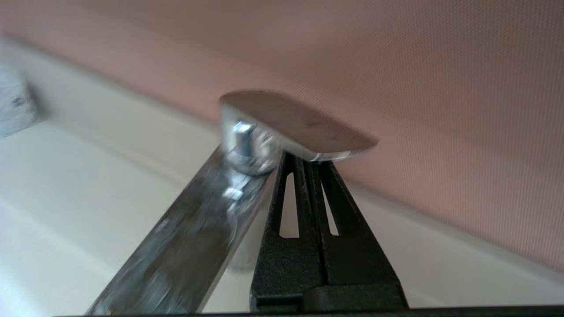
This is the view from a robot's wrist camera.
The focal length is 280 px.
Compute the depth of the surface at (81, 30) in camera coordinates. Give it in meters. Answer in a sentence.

Relative to the camera, the surface at (81, 30) sits at a depth of 0.287 metres.

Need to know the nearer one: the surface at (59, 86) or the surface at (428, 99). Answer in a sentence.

Of the two, the surface at (59, 86) and the surface at (428, 99), the one nearest the camera is the surface at (428, 99).

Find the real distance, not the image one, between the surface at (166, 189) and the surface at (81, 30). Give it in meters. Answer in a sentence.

In the real scene, the surface at (166, 189) and the surface at (81, 30) are separated by 0.184 metres, point to point.

